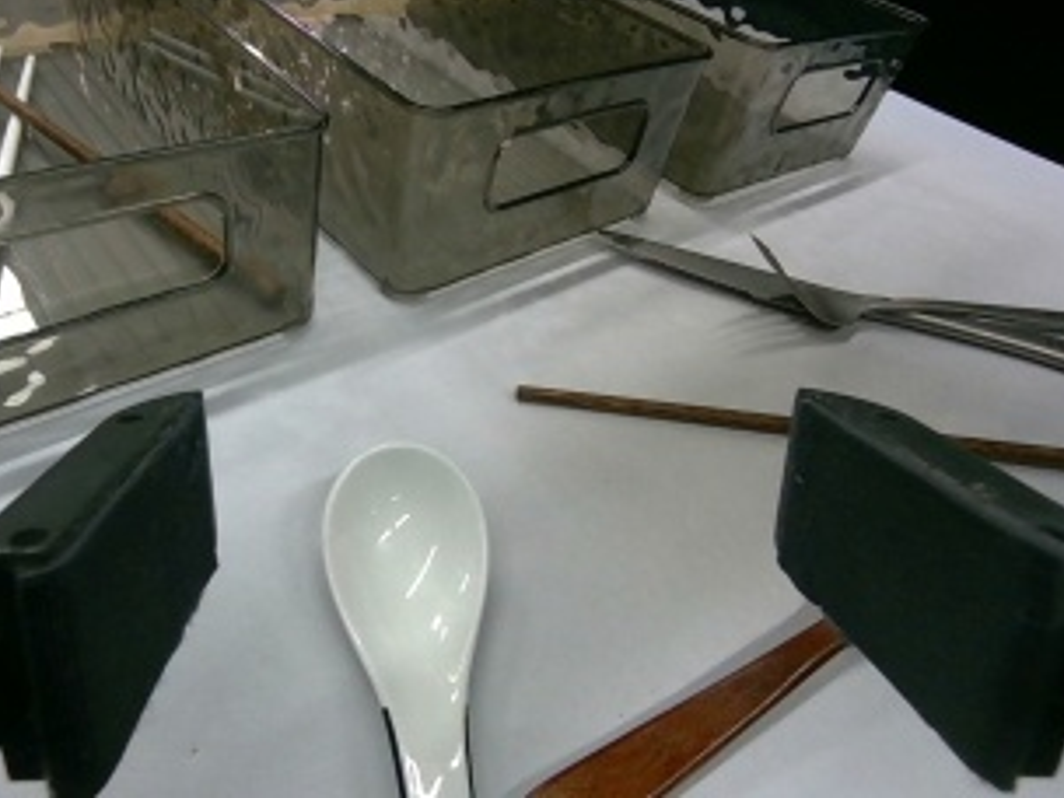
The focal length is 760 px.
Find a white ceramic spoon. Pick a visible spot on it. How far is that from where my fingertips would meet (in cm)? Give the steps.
Where the fingertips would meet: at (501, 428), depth ≈ 11.4 cm
White ceramic spoon: at (404, 565), depth ≈ 19.1 cm
Forward = object depth - fingertip depth = 19.1 - 11.4 = 7.7 cm
Right of the fingertips ≈ -1.8 cm
Down from the fingertips ≈ 4.0 cm
Distance = sqrt(forward^2 + right^2 + down^2) = sqrt(7.7^2 + (-1.8)^2 + 4.0^2) = 8.9 cm
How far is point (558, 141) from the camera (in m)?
0.297
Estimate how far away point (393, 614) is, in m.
0.182
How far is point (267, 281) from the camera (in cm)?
24.1
